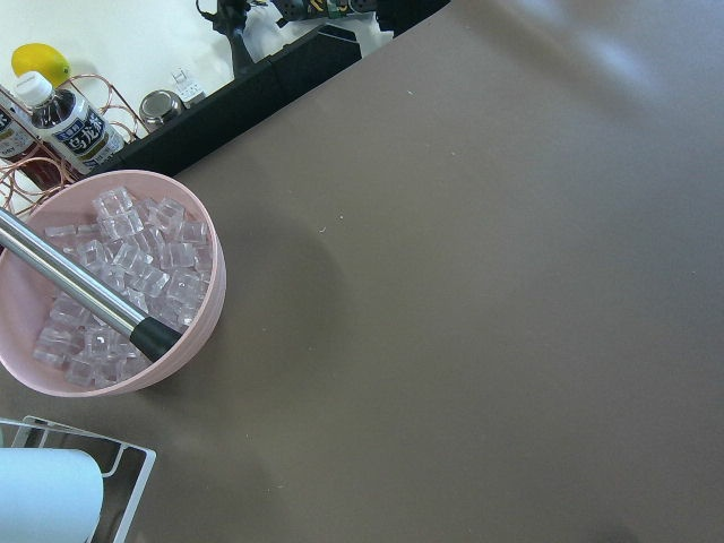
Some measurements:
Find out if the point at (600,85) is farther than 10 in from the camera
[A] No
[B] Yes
B
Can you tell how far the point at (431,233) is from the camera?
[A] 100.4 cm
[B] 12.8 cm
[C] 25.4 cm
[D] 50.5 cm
D
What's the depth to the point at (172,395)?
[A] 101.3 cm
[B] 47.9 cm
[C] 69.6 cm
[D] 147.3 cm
B
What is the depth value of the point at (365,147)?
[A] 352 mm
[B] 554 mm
B
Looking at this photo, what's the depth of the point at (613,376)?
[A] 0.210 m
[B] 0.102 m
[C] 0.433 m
C
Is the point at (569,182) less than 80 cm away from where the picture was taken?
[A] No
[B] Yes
B
